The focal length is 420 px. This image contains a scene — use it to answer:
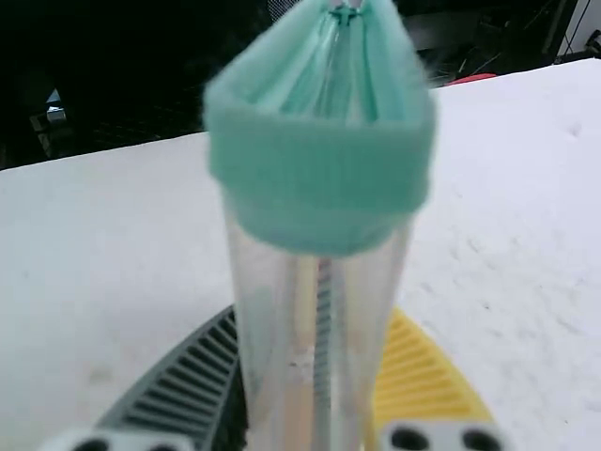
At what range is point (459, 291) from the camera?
0.312 m

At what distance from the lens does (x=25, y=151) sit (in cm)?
142.4

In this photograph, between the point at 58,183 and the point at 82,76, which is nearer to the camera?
the point at 58,183

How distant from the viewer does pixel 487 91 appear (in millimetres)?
579

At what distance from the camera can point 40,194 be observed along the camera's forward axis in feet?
1.293

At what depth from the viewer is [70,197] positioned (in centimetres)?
39.1

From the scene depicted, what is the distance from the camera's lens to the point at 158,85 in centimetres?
73.4

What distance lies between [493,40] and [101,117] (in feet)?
5.661

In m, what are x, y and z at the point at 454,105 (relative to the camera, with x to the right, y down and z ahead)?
(0.197, -0.155, 0.547)

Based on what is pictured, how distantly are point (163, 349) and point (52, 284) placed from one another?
0.110 metres

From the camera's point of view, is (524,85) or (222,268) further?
(524,85)

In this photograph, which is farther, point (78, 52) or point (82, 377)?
point (78, 52)

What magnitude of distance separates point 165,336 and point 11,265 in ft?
0.484

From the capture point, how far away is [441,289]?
31.2 cm

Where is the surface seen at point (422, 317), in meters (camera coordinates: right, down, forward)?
(0.084, 0.063, 0.294)

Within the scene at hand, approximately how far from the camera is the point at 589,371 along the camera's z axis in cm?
26.3

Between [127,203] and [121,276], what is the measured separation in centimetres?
9.2
